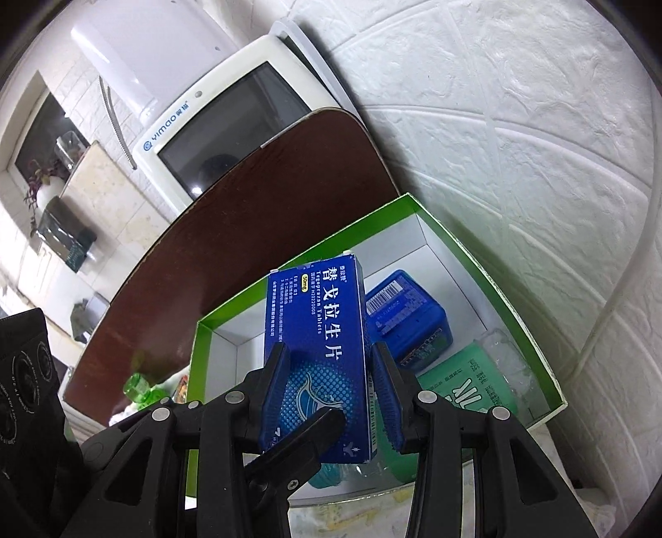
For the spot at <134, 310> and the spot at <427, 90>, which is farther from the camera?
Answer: The spot at <134, 310>.
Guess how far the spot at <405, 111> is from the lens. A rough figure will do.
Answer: About 0.17 m.
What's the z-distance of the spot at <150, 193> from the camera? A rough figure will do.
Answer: About 0.61 m.
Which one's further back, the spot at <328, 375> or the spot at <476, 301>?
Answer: The spot at <476, 301>.
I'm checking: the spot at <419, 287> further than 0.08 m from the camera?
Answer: Yes.
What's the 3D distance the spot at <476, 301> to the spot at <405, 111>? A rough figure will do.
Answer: About 0.17 m.
